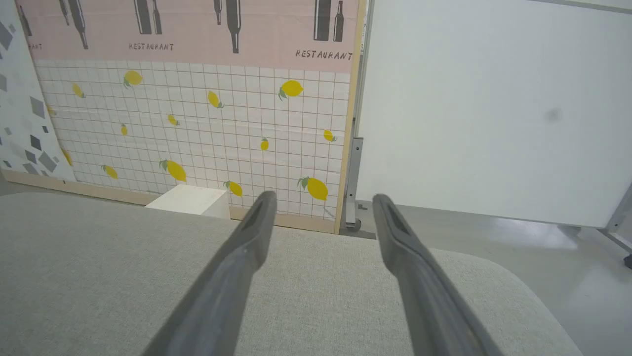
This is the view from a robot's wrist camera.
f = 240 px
the spot at x=527, y=322 range from camera (centimeters): 29.8
range to the spot at x=373, y=19 (centimeters): 81.8
the spot at x=121, y=292 distance to camera (centimeters): 28.8
shallower of the spot at x=258, y=152 and the spot at x=371, y=258: spot at x=371, y=258
camera-to-spot at x=136, y=113 distance (centimeters): 91.2
